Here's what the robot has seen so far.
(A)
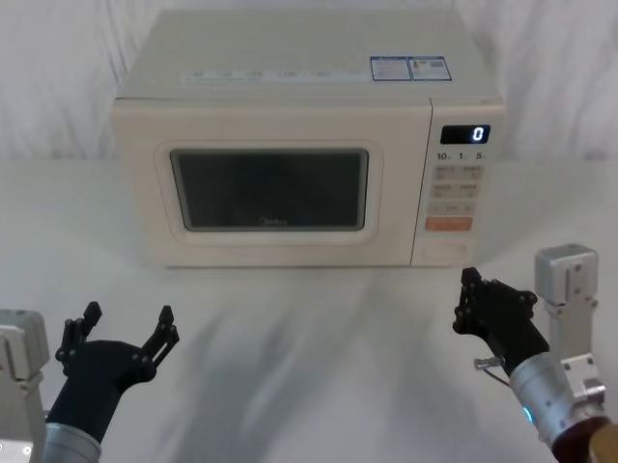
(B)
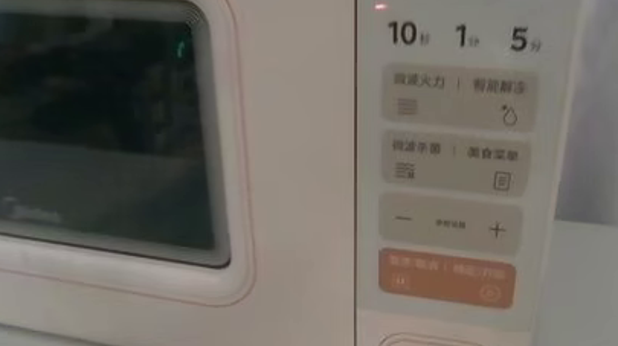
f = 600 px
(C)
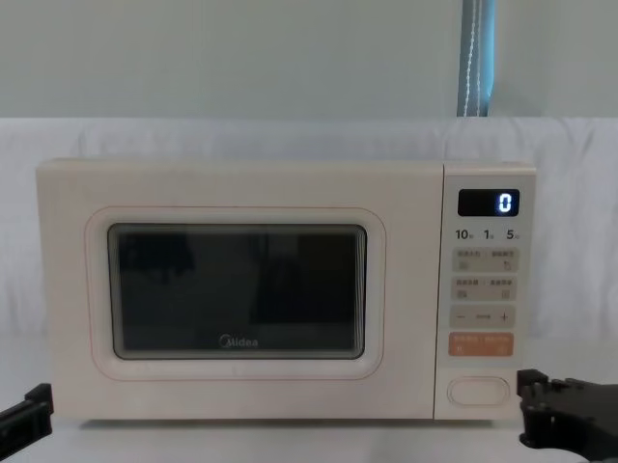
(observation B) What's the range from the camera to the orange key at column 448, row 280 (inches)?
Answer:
10.4 inches
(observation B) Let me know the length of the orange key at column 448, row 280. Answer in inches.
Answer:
2.3 inches
